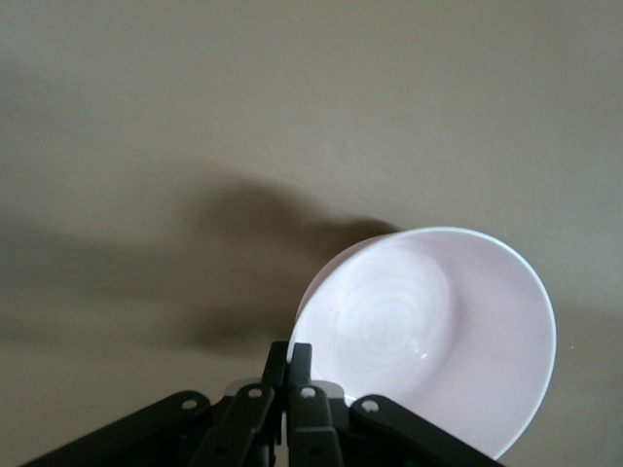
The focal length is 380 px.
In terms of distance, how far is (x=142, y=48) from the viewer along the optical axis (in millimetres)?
194

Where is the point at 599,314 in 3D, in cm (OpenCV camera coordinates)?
(27.2, 7.4, 35.7)

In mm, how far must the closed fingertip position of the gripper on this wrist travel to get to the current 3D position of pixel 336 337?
39

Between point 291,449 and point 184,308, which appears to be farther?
point 184,308

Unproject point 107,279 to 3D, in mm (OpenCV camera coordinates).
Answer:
(-119, 24, 215)

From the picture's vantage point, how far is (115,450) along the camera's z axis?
93mm

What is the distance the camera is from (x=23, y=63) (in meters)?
0.180

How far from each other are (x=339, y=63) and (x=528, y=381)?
0.198 m

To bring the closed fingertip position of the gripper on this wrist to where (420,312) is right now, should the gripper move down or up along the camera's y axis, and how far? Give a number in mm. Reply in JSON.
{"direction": "up", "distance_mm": 22}

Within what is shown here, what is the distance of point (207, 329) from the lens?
0.789 ft

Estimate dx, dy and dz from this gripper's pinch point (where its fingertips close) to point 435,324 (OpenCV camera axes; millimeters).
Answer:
(75, -16, 37)

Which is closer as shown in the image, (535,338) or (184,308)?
(535,338)

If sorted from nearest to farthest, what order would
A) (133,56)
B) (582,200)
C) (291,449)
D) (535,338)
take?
(291,449)
(535,338)
(133,56)
(582,200)

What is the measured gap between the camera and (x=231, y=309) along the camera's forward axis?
24.2cm

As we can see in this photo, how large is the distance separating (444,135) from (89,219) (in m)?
0.230

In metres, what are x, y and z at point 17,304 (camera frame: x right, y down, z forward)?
(-0.161, 0.036, 0.203)

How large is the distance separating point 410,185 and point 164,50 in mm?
171

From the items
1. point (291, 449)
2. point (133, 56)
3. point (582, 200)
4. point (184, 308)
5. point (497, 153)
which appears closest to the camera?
point (291, 449)

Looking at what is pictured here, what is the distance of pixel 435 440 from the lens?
98mm

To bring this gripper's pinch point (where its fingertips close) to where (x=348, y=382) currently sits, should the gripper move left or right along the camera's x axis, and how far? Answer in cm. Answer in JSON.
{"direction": "right", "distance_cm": 2.8}

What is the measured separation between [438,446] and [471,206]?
0.220 m

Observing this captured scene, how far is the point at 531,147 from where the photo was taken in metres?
0.288

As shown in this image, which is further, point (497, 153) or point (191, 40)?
point (497, 153)

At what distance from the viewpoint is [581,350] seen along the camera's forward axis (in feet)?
1.182

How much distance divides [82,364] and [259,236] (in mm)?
128

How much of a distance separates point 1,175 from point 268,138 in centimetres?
13.8

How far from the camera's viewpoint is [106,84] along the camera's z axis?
0.633 ft
